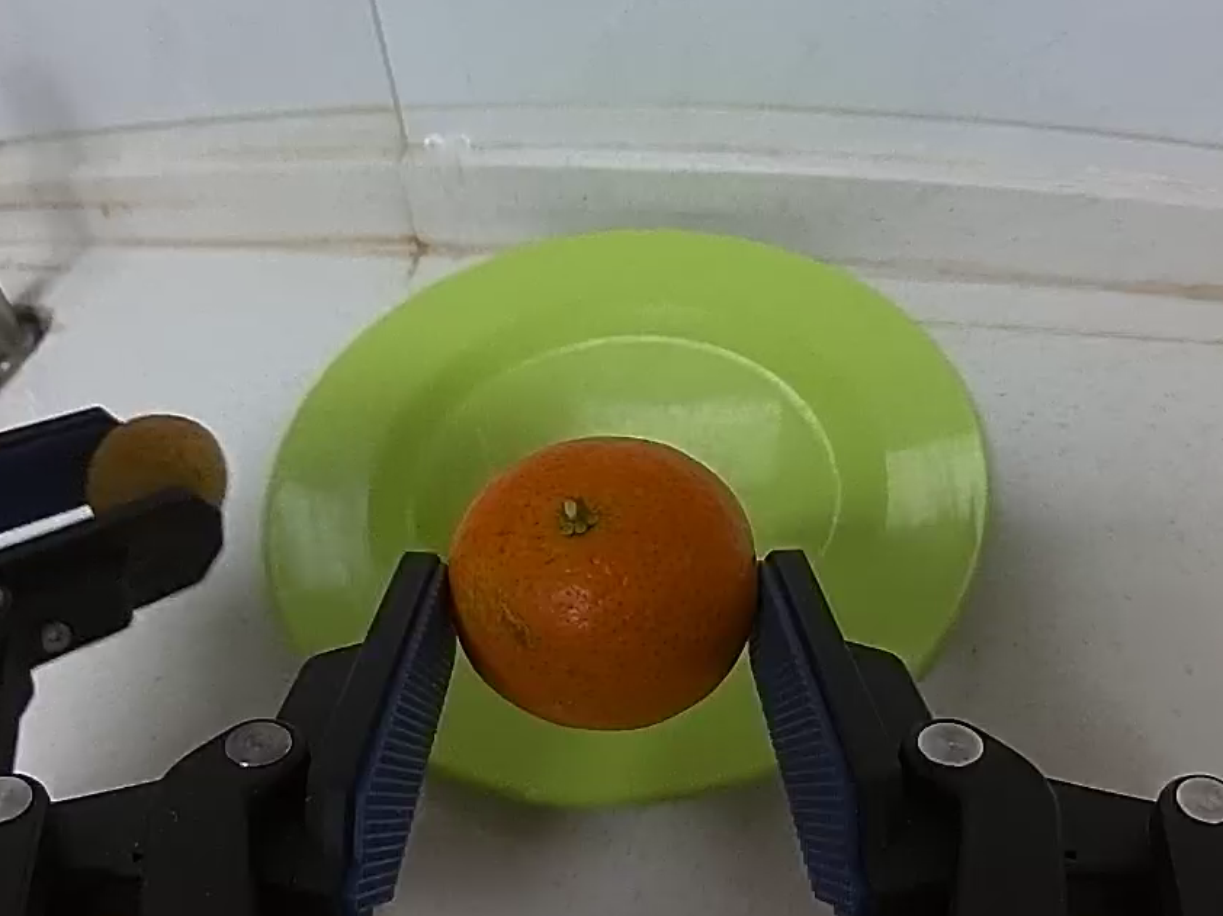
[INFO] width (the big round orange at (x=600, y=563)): 4 centimeters
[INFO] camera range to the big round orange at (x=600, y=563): 11 centimeters
